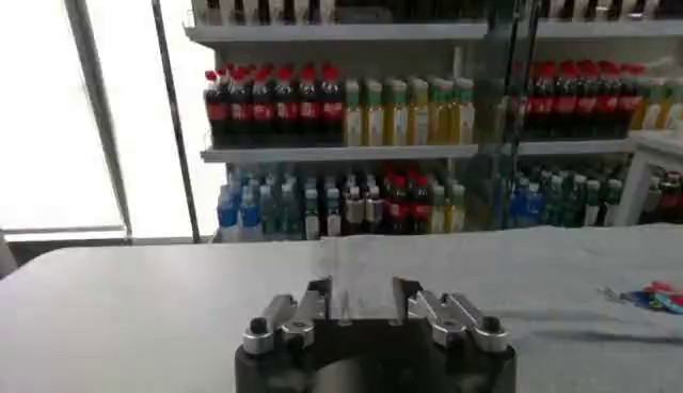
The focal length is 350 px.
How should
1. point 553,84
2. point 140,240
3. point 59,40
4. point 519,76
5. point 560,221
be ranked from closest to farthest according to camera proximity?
point 519,76, point 553,84, point 560,221, point 59,40, point 140,240

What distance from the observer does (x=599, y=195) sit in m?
1.221

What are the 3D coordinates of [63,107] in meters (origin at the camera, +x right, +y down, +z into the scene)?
(-1.344, -0.451, 1.681)

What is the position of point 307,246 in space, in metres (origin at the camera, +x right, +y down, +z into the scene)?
(-0.040, 0.051, 0.403)

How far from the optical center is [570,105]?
112.7 cm

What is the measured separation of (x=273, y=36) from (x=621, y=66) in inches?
45.18

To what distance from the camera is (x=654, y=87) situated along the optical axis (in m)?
1.126

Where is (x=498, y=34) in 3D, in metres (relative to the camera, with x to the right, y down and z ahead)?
(0.444, -0.473, 0.995)

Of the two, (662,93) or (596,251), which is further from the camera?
(662,93)

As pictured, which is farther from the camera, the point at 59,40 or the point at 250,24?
the point at 59,40

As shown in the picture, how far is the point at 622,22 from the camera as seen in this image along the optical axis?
1048mm

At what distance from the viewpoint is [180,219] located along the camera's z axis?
187.9 centimetres

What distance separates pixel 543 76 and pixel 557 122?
157 mm

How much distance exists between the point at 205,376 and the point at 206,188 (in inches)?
65.51

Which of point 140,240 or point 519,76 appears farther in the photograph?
point 140,240

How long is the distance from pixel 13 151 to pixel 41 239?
49.0cm

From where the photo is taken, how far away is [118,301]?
0.314 meters

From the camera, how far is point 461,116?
1.118m

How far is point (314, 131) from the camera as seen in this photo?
1.132 meters

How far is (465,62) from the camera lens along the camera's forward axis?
1412mm

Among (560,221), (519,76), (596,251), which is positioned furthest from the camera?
(560,221)

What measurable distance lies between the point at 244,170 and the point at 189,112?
52.7 cm

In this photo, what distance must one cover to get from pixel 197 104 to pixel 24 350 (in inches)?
59.03
